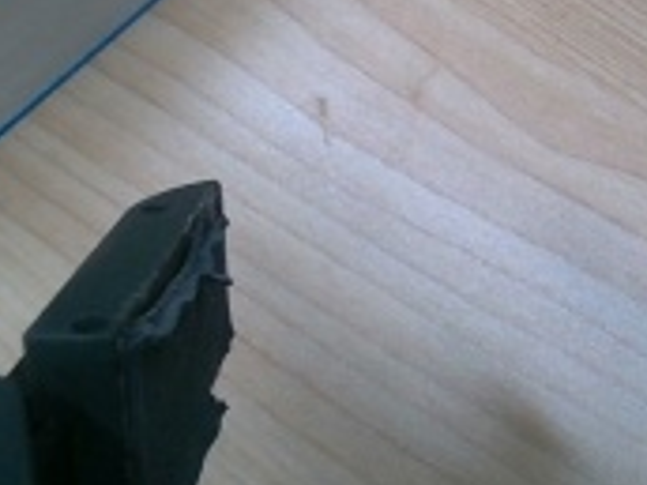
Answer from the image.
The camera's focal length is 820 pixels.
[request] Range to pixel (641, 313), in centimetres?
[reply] about 13.3 centimetres
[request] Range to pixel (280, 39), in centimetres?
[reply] about 14.9 centimetres
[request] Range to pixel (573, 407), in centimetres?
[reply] about 12.7 centimetres
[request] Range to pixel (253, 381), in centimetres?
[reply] about 12.6 centimetres
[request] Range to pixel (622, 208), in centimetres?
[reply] about 14.0 centimetres
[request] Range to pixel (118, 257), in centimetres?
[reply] about 8.0 centimetres
